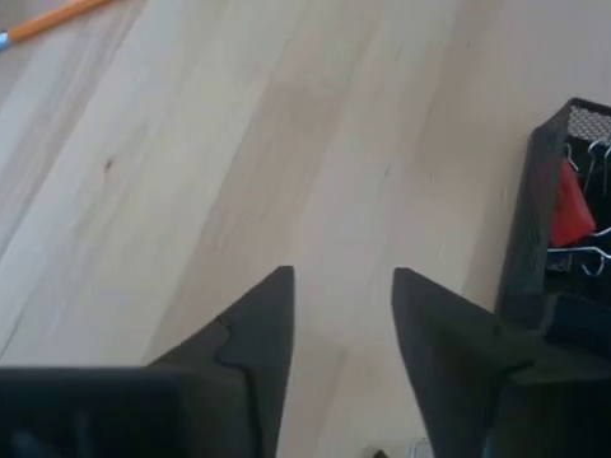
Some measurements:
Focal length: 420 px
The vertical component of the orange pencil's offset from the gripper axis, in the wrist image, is 82 millimeters up.
